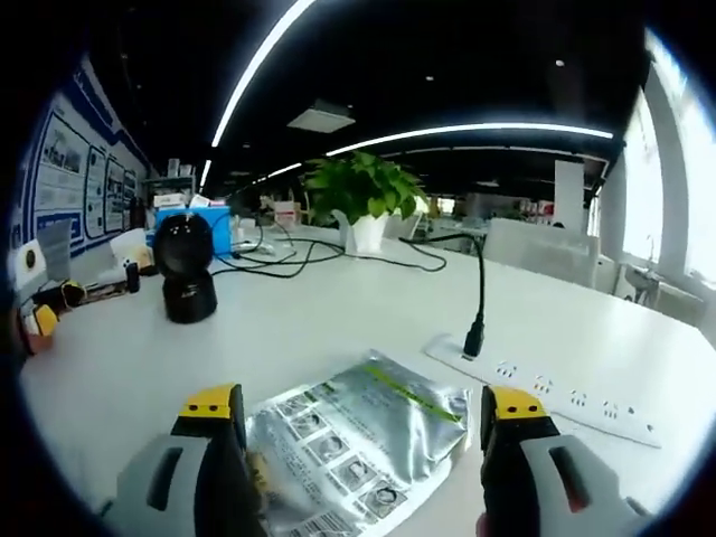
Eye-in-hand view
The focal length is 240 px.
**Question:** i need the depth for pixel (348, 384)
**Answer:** Around 168 millimeters

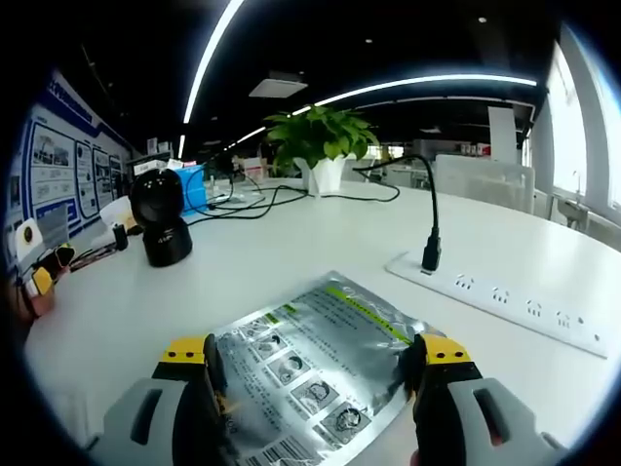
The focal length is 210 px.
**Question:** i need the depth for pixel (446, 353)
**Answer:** Around 67 millimeters

